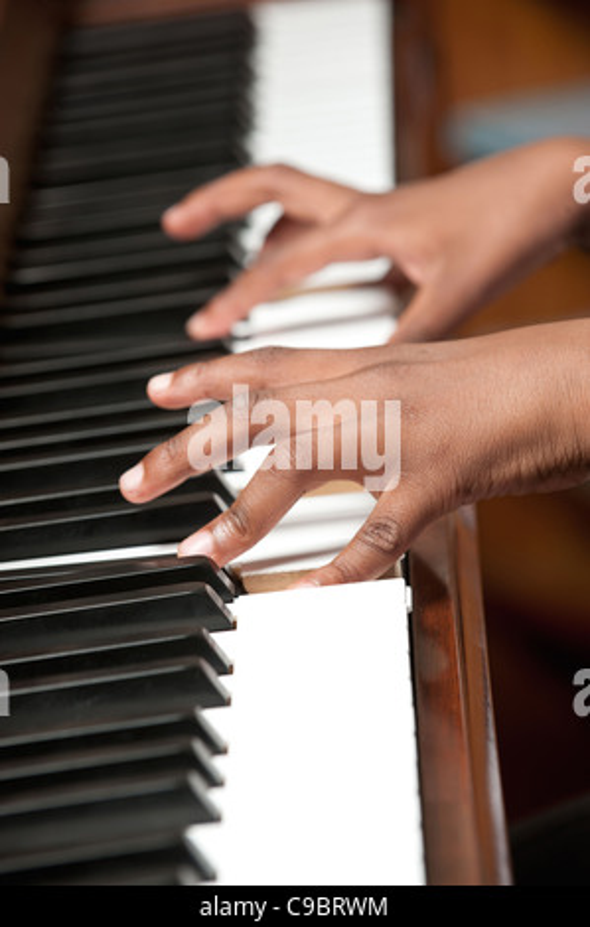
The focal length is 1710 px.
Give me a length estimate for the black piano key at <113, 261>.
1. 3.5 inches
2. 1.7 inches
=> 1.
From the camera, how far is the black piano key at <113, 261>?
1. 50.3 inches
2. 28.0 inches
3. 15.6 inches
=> 2.
